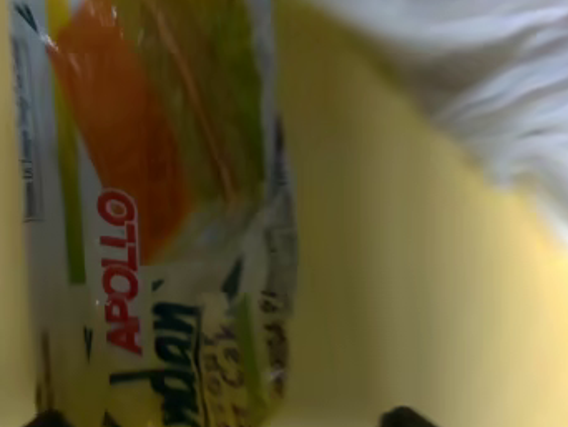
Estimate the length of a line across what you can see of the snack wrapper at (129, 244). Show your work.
Real span ≈ 5.0 cm
Edges: (29, 254), (294, 230)
Span in pixels = sqrt((294 - 29)^2 + (254 - 230)^2) = 266 px
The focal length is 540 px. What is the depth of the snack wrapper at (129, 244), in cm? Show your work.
Depth = focal length * real span / span in pixels = 540 * 5.0 / 266 = 10.2 cm
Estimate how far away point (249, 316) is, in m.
0.102
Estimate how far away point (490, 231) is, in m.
0.109
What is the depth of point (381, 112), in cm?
10.4
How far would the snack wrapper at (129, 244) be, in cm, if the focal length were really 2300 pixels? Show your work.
Depth = focal length * real span / span in pixels = 2300 * 5.0 / 266 = 43.2 cm
